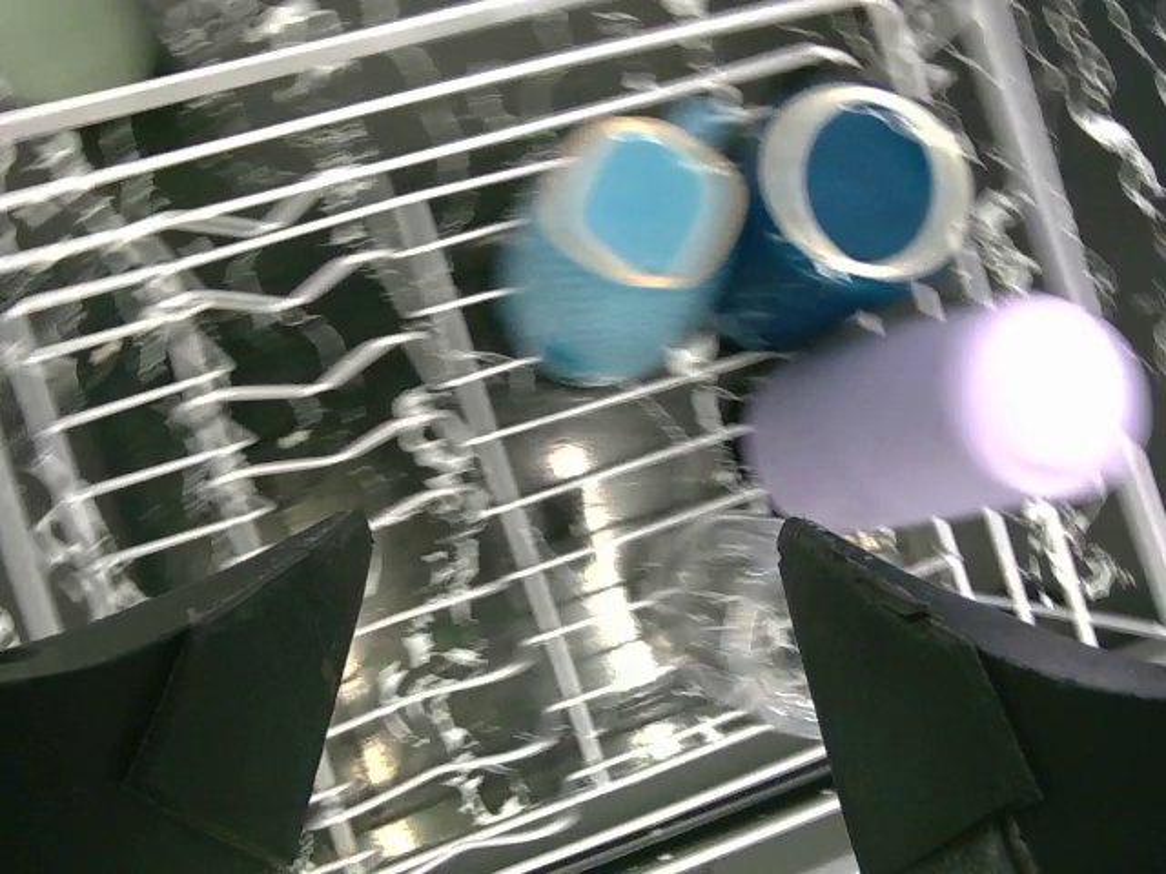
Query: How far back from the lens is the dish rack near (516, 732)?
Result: ~32.8 centimetres
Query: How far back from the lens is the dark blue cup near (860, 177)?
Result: ~25.0 centimetres
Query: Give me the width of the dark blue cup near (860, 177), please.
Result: ~7.5 centimetres
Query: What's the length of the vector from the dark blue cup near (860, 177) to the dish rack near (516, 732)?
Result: ~27.4 centimetres
